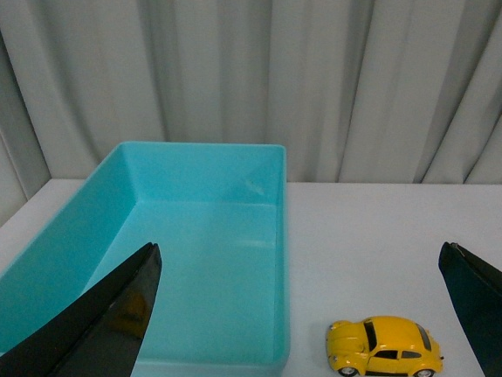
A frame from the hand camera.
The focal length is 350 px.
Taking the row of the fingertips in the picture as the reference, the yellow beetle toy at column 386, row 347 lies below it.
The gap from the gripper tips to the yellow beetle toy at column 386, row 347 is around 26cm.
